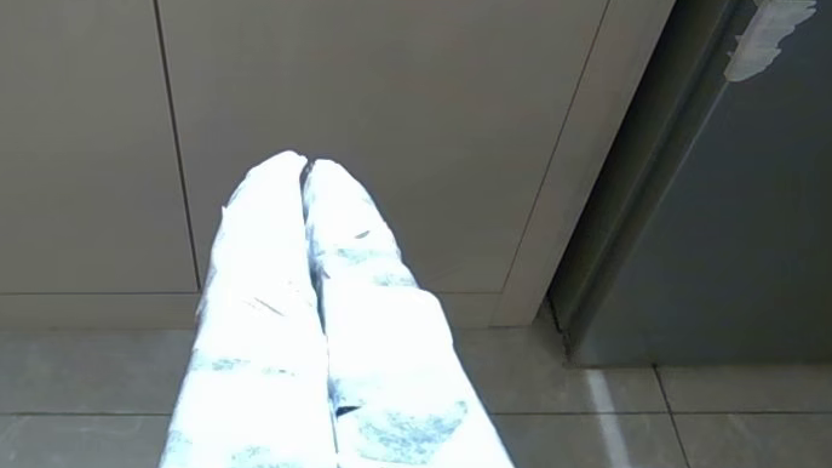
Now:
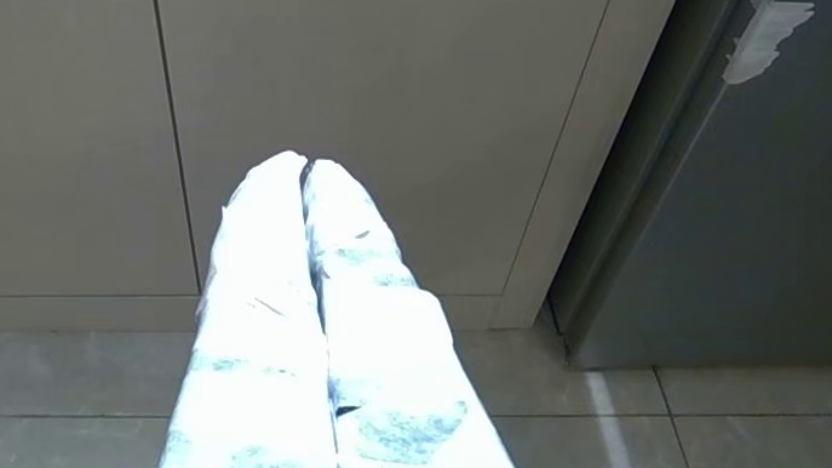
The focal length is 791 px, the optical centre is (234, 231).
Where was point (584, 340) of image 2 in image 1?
[584, 337]
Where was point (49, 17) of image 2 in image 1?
[48, 14]
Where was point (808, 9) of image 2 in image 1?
[810, 6]
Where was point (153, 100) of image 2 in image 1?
[152, 97]
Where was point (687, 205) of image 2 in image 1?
[687, 203]
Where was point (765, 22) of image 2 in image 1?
[767, 19]
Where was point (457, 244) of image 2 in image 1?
[457, 241]
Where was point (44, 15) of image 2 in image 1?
[43, 12]
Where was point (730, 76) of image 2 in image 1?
[732, 74]
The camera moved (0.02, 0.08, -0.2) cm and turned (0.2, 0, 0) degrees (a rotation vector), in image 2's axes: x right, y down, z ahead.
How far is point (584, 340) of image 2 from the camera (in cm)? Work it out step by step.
Match in image 1: (584, 337)
Lens distortion: small
Corrected for the turn = (584, 337) rotated by (-0.2, 0, 0) degrees = (584, 340)
Shift in x = 584 - 584 = 0 px, too small to triangulate
Depth by eye: about 113.8 cm
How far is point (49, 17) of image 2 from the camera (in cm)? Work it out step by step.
Match in image 1: (48, 14)
Lens distortion: small
Corrected for the turn = (48, 14) rotated by (-0.2, 0, 0) degrees = (48, 17)
Shift in x = 48 - 49 = -1 px, too small to triangulate
Depth by eye: about 83.9 cm
